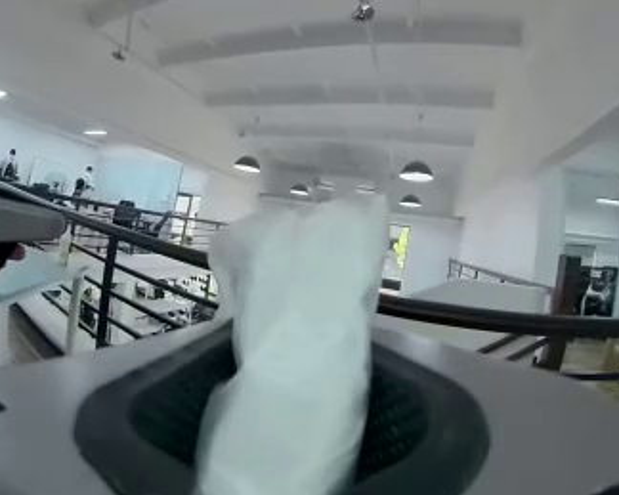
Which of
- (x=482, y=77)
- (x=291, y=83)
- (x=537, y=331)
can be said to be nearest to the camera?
(x=537, y=331)

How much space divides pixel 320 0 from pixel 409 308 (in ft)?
10.263

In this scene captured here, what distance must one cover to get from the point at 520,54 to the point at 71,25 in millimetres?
6105

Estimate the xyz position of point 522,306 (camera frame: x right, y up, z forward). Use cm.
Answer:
(168.9, -55.3, 211.3)

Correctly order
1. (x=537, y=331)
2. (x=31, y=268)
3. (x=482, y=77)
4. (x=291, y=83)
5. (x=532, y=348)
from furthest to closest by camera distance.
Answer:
(x=291, y=83)
(x=482, y=77)
(x=532, y=348)
(x=31, y=268)
(x=537, y=331)

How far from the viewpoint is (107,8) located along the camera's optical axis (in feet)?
7.684

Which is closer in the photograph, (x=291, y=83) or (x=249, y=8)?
(x=249, y=8)

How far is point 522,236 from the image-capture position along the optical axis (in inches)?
127.05

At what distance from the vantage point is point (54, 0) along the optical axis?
200.2 cm

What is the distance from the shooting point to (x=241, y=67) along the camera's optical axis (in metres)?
3.949

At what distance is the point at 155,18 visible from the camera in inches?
106.48

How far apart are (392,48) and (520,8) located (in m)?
1.597

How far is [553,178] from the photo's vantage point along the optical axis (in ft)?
8.910

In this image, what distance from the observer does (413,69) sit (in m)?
3.458

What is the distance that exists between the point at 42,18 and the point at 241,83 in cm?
340.6

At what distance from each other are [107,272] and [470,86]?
195.78 inches

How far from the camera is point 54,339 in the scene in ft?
5.300

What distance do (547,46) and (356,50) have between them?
7.453 ft

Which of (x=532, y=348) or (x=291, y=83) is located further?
(x=291, y=83)

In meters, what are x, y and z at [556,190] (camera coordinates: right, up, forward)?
(2.821, 0.478, 2.720)

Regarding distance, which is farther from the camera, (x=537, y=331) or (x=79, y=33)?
(x=79, y=33)

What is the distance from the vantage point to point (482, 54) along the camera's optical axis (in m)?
2.800

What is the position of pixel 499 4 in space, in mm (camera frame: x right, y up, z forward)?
(2040, 2310, 1976)
